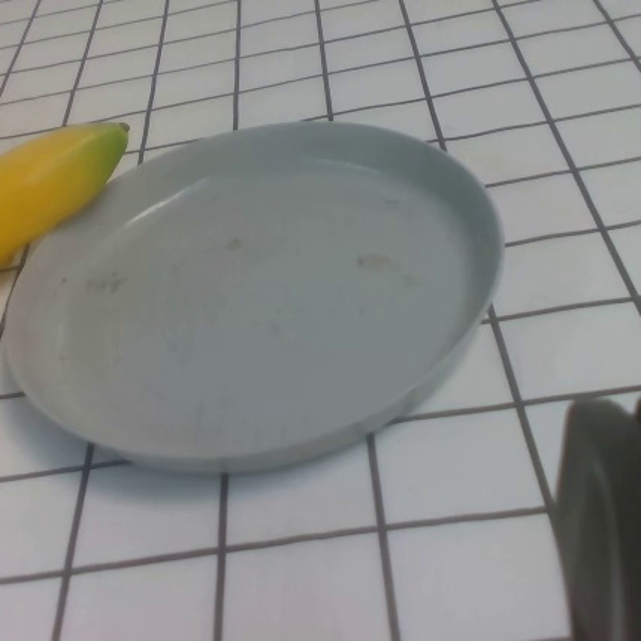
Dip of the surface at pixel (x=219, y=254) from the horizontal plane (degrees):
0 degrees
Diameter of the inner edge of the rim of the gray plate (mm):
176 mm
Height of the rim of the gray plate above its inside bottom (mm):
14 mm
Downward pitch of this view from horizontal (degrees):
43 degrees
